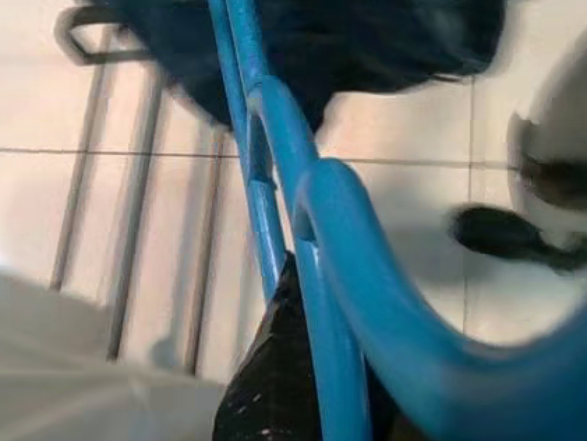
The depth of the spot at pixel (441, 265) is 771 millimetres.
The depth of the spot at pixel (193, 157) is 872 millimetres.
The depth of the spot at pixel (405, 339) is 64 millimetres.
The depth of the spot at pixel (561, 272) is 732 millimetres.
